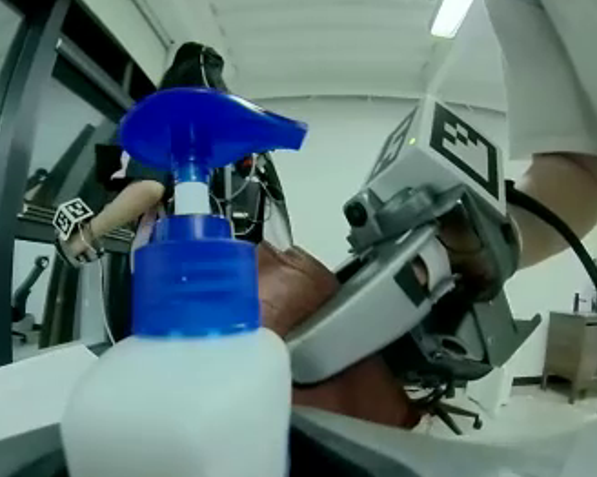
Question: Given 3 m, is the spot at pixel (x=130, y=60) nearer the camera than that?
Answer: yep

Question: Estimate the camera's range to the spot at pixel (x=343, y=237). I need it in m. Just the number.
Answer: 2.58

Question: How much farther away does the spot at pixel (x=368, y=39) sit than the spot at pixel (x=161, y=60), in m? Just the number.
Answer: 0.63

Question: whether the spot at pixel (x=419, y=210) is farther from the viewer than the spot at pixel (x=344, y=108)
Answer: nope

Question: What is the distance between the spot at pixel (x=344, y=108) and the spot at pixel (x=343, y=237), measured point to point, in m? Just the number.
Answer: 1.28

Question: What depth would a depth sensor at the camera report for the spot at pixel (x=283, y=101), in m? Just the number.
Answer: 2.75

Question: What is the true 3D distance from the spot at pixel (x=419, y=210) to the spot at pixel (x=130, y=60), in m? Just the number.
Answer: 1.85

